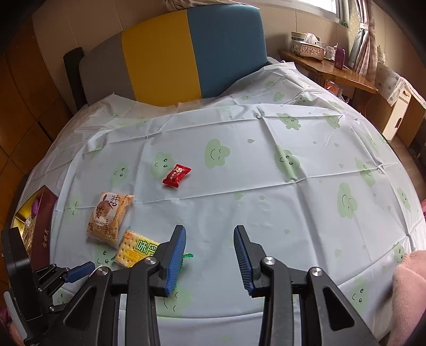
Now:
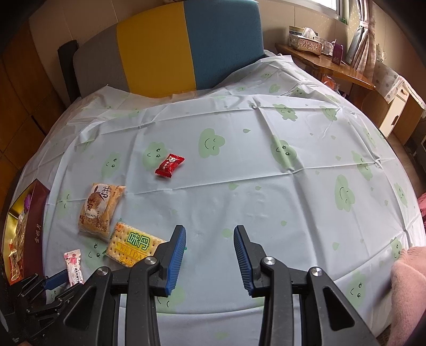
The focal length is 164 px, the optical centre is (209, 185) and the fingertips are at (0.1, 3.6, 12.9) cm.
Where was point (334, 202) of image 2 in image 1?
[337, 210]
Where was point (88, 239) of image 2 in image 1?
[97, 246]
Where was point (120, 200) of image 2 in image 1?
[129, 208]
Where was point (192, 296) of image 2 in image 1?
[198, 300]
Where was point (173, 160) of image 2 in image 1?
[180, 170]
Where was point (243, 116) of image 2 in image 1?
[247, 126]
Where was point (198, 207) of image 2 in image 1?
[204, 216]
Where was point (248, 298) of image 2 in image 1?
[250, 301]
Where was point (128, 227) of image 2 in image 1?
[136, 235]
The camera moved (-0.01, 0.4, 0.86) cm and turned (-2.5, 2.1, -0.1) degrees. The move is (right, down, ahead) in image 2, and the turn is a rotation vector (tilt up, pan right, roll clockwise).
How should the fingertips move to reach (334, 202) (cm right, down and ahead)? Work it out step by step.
In image 1: (337, 210)
Lens distortion: too large to triangulate
Estimated depth: about 18.7 cm
Right of the camera: about 18.3 cm
Down from the camera: about 2.5 cm
Offset = (right, down, depth) - fingertips = (18.3, 2.5, 18.7) - (0.1, 3.6, 12.9) = (18.2, -1.1, 5.8) cm
Between the fingers? no
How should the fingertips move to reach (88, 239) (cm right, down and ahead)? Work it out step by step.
In image 1: (97, 246)
Lens distortion: too large to triangulate
Estimated depth: about 19.4 cm
Right of the camera: about -18.8 cm
Down from the camera: about 8.3 cm
Offset = (right, down, depth) - fingertips = (-18.8, 8.3, 19.4) - (0.1, 3.6, 12.9) = (-18.9, 4.7, 6.5) cm
Between the fingers? no
